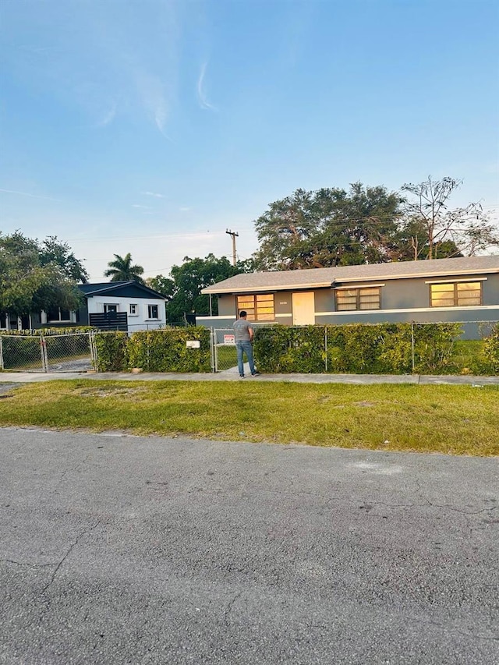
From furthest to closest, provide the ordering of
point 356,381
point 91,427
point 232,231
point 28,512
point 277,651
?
point 232,231, point 356,381, point 91,427, point 28,512, point 277,651

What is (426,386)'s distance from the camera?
8211mm

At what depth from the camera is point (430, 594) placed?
225 centimetres

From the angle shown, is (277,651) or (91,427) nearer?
(277,651)

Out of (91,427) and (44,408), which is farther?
(44,408)

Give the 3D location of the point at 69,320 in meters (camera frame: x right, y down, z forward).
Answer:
(-11.88, -0.77, 26.67)

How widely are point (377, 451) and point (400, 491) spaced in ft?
3.68

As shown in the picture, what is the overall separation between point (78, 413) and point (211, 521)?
4768 millimetres

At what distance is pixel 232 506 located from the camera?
345cm

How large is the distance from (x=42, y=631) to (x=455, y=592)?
223 centimetres

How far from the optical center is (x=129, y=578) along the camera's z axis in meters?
2.50

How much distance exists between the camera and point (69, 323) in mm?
26562

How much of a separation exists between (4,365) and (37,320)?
1190cm

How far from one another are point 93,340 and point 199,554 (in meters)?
10.6

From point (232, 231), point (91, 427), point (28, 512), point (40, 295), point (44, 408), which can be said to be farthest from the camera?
point (232, 231)

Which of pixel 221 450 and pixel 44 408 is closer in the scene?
pixel 221 450

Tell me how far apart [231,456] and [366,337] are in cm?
637

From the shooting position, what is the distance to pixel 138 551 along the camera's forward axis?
2.80 meters

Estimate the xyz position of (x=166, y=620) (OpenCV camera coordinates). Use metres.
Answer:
(-0.43, 1.51, 2.11)

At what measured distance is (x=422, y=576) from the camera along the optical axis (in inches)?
95.2

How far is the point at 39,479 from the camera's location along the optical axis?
427 centimetres

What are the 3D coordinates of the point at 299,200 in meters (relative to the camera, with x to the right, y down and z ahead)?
(5.48, -14.37, 44.00)

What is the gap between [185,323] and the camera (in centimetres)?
3450
